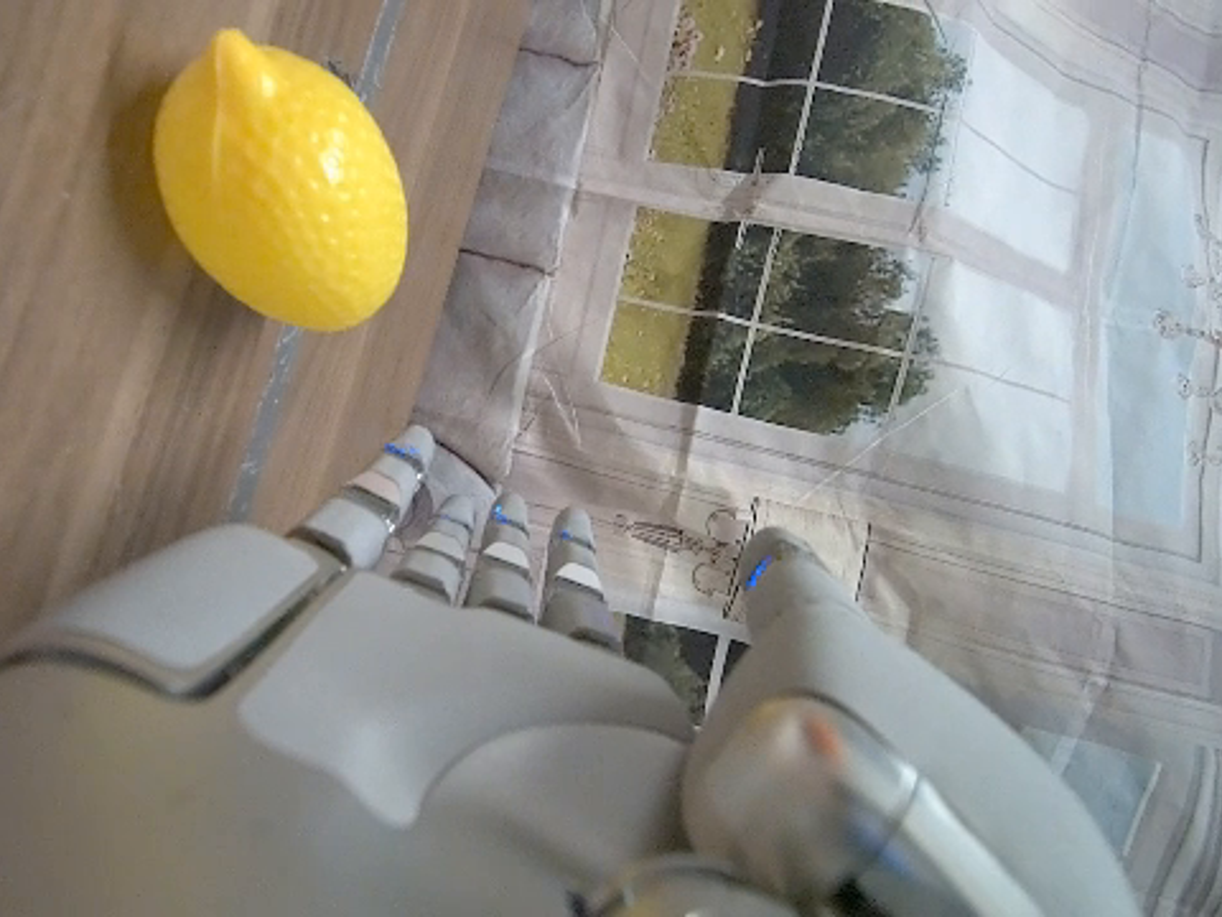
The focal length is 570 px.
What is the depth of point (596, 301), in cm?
50.5
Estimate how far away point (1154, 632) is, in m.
0.48
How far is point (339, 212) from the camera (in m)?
0.14
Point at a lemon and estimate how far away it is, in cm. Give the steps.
Location: (276, 166)
Endpoints: (207, 268), (360, 105)
Apparent size = sqrt((360 - 207)^2 + (268 - 105)^2) = 224 px
Actual size: about 5.2 cm
Depth = focal length * actual size / apparent size = 570 * 5.2 / 224 = 13.2 cm
